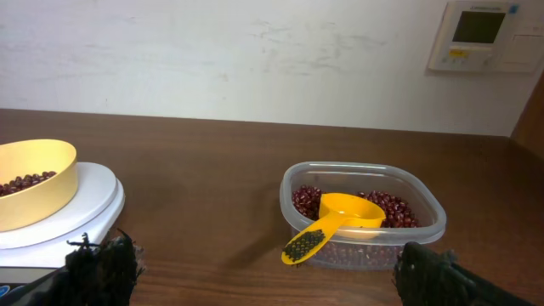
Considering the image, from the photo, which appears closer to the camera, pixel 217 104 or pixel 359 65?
pixel 359 65

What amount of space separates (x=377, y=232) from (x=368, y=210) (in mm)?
49

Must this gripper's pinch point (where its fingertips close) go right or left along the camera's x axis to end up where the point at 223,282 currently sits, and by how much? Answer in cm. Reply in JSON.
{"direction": "left", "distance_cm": 4.5}

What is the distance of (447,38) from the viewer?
1.720 feet

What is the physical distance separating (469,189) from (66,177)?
1.810ft

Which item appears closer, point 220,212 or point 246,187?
point 220,212

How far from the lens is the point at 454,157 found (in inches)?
20.88

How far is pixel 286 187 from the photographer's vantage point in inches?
11.50

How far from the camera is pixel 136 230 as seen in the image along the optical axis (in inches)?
12.88

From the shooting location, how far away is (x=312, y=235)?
0.721ft

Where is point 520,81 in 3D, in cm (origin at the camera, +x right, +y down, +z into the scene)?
(52.1, -14.8, 56.8)

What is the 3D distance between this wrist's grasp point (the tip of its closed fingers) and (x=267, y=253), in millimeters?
228

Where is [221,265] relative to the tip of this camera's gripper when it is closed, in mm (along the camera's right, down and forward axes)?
(-51, 85, 197)

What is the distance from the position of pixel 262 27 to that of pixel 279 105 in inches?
6.39

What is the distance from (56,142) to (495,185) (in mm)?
655

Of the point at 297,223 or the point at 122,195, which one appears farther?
the point at 122,195

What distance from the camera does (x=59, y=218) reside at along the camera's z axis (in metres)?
0.28

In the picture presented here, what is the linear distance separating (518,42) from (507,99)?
0.399ft

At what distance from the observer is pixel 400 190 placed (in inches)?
13.03

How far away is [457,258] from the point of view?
12.52 inches

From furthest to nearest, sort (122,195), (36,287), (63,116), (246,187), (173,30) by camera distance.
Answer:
1. (63,116)
2. (173,30)
3. (246,187)
4. (122,195)
5. (36,287)

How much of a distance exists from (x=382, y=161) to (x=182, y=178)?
350 mm

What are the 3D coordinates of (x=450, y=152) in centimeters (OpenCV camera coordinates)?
(36.2, 0.0, 54.8)

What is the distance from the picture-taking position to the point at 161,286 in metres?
0.27

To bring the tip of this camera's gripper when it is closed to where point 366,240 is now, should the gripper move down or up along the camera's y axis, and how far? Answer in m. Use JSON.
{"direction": "down", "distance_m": 0.043}

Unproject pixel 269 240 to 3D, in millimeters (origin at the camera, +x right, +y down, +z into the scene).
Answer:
(-1, 104, 325)

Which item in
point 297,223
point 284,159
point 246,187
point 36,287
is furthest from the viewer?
point 284,159
